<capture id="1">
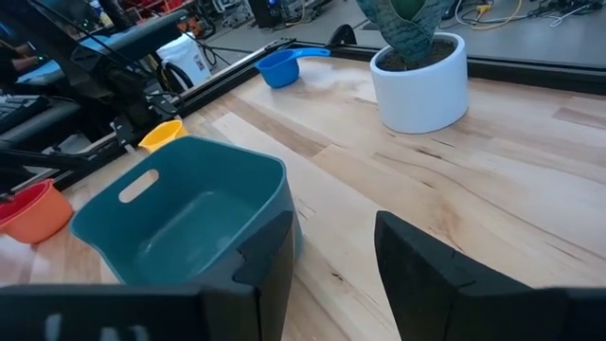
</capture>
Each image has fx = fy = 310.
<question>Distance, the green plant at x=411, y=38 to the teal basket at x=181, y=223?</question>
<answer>approx. 32.2 cm</answer>
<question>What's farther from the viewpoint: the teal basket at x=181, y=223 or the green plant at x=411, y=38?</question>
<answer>the teal basket</answer>
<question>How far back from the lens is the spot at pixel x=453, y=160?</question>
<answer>approx. 29.8 cm</answer>
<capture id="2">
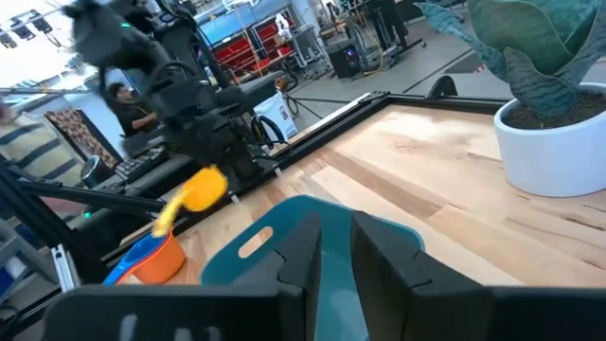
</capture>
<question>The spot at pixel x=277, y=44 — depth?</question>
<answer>approx. 494.7 cm</answer>
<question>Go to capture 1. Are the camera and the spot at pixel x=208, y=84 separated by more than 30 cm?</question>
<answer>yes</answer>
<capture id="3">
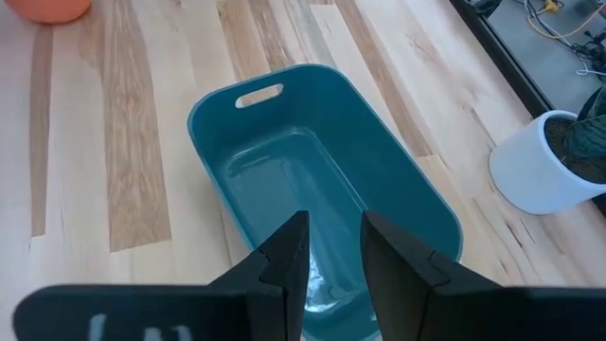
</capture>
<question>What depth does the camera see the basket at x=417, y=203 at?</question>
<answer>approx. 26.0 cm</answer>
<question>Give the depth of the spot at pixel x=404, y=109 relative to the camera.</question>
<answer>approx. 39.6 cm</answer>
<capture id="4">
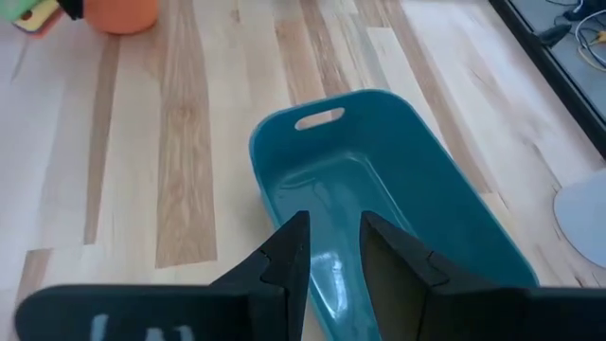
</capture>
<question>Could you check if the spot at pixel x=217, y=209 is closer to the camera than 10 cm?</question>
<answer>no</answer>
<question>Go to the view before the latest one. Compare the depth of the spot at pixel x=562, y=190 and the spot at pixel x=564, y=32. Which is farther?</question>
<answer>the spot at pixel x=564, y=32</answer>
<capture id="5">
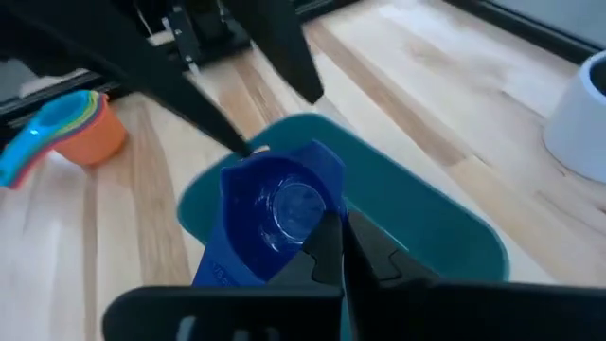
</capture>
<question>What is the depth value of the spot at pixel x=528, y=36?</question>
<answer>approx. 41.0 cm</answer>
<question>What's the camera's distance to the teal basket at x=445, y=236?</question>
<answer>approx. 22.0 cm</answer>
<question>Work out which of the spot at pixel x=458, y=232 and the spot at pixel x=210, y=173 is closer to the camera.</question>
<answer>the spot at pixel x=458, y=232</answer>
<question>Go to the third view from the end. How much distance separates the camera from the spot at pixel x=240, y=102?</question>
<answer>approx. 30.4 cm</answer>
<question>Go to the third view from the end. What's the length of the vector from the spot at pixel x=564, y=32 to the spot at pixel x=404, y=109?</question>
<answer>approx. 313.4 cm</answer>
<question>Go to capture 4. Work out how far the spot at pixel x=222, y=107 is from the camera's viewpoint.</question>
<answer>approx. 32.6 cm</answer>
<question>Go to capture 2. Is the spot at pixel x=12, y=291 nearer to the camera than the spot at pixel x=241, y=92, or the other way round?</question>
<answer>the spot at pixel x=241, y=92</answer>
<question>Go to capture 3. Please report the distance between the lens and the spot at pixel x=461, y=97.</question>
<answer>approx. 43.2 cm</answer>
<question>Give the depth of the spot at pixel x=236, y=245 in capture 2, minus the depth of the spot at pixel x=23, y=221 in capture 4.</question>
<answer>10.8 cm</answer>
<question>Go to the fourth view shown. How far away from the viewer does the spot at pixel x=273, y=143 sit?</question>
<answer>approx. 24.8 cm</answer>
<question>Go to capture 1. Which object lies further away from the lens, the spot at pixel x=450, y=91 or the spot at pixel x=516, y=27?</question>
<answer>the spot at pixel x=516, y=27</answer>
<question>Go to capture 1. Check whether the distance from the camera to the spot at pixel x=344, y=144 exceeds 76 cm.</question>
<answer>no</answer>
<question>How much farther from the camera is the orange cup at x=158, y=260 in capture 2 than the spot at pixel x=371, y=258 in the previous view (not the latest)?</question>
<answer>40.9 cm</answer>
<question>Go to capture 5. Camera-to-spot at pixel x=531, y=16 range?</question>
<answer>approx. 41.5 cm</answer>
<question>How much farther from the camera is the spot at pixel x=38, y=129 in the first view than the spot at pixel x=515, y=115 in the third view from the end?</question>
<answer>36.2 cm</answer>
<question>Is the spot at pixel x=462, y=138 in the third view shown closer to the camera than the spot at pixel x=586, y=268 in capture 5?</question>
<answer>no</answer>
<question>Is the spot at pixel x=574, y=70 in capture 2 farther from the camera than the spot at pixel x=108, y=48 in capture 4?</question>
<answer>no</answer>
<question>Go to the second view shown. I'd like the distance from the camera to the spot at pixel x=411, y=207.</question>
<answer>approx. 38.6 cm</answer>
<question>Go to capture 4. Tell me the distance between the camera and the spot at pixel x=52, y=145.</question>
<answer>approx. 26.9 cm</answer>
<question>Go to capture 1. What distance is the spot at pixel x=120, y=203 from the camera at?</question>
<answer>approx. 32.7 cm</answer>
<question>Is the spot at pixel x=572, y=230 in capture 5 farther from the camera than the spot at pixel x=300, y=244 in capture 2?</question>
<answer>yes</answer>
